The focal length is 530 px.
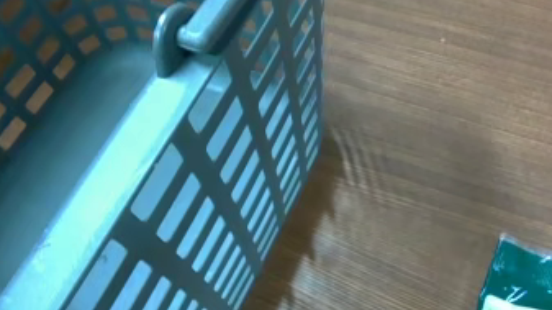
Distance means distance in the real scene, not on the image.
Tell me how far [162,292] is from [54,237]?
91 millimetres

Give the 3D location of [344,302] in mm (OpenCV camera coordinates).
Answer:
(50, 107, 380)

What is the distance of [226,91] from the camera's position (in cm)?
19.7

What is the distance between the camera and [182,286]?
0.768ft

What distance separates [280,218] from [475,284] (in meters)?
0.148

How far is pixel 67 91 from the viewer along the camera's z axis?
1.585ft

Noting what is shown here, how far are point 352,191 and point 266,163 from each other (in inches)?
5.93

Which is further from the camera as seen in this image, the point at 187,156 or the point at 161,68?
the point at 187,156

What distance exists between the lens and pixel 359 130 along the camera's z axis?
0.444 m

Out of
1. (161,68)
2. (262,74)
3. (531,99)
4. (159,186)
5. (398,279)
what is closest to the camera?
(161,68)

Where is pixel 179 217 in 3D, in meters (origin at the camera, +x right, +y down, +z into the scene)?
(-0.035, 0.023, 0.205)

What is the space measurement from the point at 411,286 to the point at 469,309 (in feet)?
0.141

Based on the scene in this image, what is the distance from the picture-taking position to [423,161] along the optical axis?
1.378 feet

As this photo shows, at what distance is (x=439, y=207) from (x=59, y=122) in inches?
12.67

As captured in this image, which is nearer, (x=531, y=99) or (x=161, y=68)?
(x=161, y=68)

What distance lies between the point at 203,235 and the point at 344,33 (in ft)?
1.029

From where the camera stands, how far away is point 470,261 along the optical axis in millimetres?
375

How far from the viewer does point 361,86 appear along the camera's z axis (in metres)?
0.465

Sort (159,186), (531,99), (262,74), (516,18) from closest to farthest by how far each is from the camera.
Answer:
(159,186) < (262,74) < (531,99) < (516,18)

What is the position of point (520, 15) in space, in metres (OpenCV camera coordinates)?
(0.226, -0.129, 0.470)

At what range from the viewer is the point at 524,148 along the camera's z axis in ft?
1.340

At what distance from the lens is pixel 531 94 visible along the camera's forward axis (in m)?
0.430

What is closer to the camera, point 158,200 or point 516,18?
point 158,200
